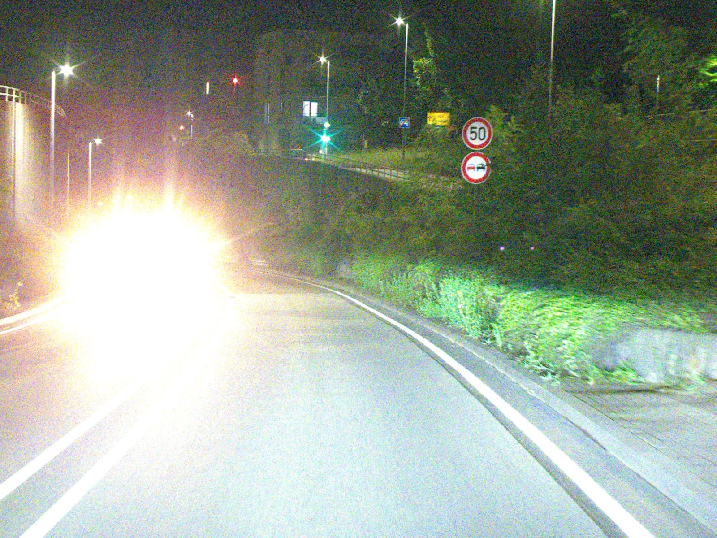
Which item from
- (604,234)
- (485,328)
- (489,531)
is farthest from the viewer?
(485,328)

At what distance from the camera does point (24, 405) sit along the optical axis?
45.8 feet

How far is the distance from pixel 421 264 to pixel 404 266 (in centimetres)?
175

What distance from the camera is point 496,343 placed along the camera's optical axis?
65.8ft

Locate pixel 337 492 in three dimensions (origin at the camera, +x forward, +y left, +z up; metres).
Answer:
(9.23, 0.13, -1.33)

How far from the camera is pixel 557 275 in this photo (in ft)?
58.7

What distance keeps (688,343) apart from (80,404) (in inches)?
220

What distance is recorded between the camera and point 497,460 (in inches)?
417

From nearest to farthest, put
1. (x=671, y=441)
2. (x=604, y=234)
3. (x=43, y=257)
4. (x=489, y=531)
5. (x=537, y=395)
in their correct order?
(x=489, y=531) < (x=671, y=441) < (x=537, y=395) < (x=604, y=234) < (x=43, y=257)

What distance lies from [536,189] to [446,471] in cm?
1033

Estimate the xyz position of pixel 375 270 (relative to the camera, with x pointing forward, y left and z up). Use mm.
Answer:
(43845, -499, -29)

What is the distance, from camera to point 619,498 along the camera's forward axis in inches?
359

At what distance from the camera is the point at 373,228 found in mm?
46929

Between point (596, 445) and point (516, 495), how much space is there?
2.28 meters

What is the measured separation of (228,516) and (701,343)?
6.49 m

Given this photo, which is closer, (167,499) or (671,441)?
(167,499)

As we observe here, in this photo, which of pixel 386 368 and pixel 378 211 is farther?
pixel 378 211

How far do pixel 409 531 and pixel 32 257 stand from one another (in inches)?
1080

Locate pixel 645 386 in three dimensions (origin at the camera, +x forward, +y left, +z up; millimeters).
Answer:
(14307, -2680, -1085)

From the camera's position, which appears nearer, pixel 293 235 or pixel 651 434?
pixel 651 434

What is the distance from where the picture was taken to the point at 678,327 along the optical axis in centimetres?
1426

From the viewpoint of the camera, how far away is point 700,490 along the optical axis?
8451 millimetres

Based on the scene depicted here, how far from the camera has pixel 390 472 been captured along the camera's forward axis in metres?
10.1
